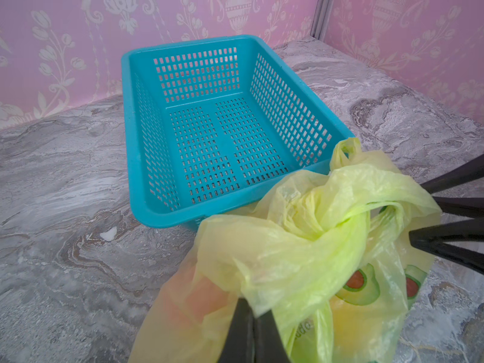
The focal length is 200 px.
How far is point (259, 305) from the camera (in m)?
0.074
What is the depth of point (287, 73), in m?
0.343
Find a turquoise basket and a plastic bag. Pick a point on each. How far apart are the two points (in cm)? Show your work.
Turquoise basket: at (229, 124), depth: about 42.0 cm
Plastic bag: at (281, 252), depth: about 9.1 cm
Gap across the image: about 14.9 cm
Depth gap = 42.0 - 9.1 = 32.9 cm
Total distance = sqrt(gap across the image^2 + depth gap^2) = sqrt(14.9^2 + 32.9^2) = 36.1 cm
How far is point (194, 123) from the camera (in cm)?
41.7
